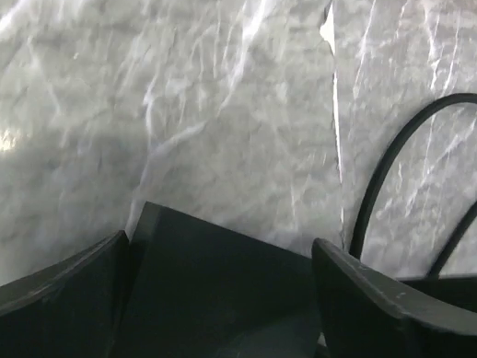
From the fingertips, the distance to the box at (218, 329) comes to 4cm.
